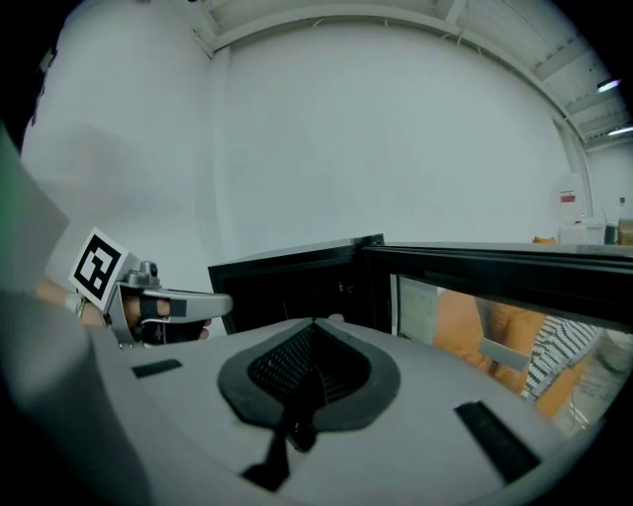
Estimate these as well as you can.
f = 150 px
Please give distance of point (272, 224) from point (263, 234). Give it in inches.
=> approx 2.4 in
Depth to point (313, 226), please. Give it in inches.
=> Approximately 24.3 in.
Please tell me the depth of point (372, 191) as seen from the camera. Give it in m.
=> 0.574 m or so.
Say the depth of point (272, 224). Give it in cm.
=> Roughly 63.0 cm.
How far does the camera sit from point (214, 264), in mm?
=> About 615 mm from the camera.
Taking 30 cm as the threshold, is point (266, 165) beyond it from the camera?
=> yes
